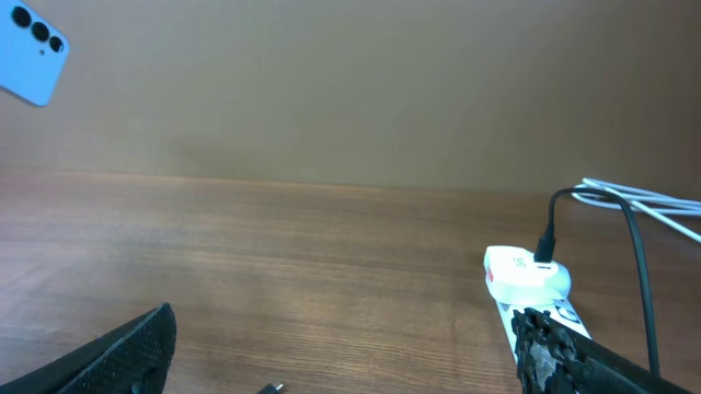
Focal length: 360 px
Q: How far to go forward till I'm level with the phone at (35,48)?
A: ~0.235 metres
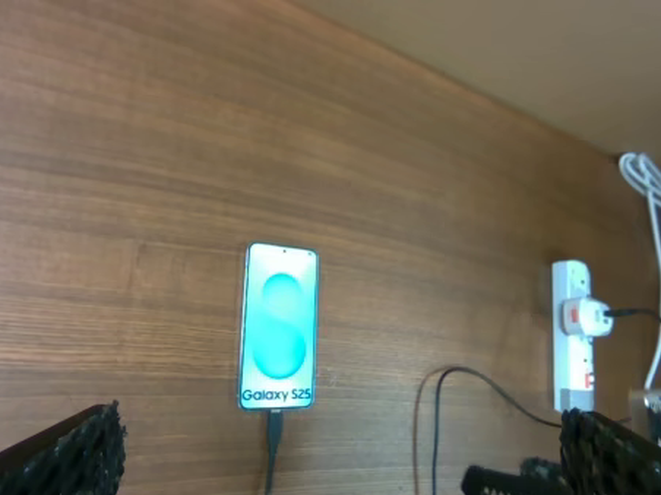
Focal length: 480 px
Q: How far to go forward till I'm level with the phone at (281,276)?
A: ~0.315 metres
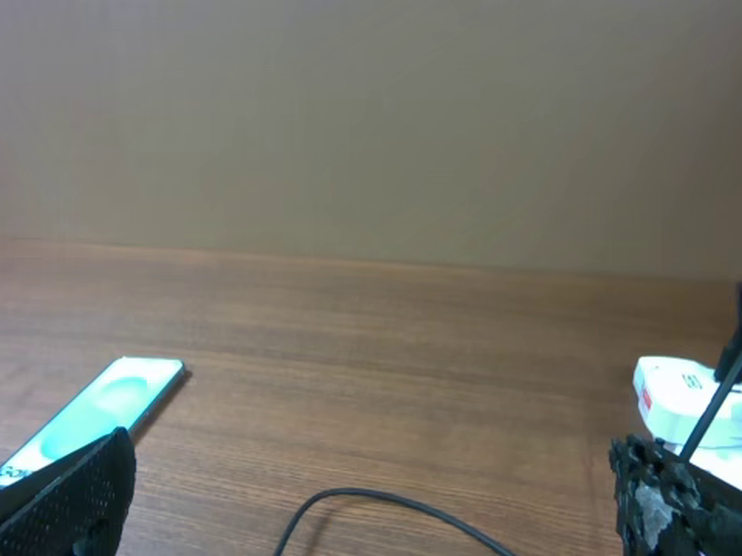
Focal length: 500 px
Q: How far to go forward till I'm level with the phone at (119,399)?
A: ~0.246 metres
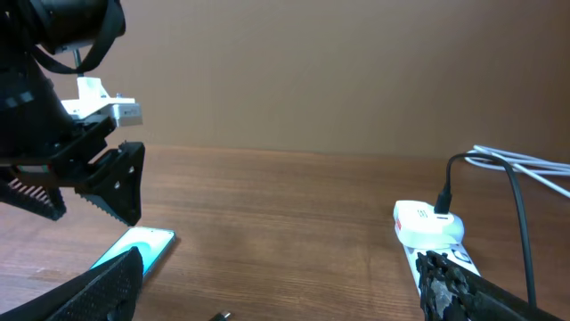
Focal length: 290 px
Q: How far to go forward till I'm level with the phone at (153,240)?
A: ~0.217 metres
